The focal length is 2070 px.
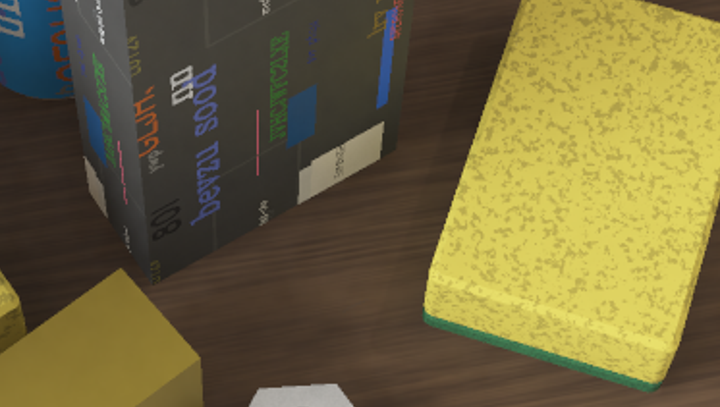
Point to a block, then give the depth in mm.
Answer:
(83, 398), 562 mm

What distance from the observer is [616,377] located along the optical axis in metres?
0.612

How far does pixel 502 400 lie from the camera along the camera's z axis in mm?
612

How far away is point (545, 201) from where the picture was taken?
60.7cm

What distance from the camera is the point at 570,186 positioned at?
610mm

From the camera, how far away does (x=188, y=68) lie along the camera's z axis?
0.531m

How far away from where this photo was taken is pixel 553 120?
620 mm

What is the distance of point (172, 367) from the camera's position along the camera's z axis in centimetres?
56.8
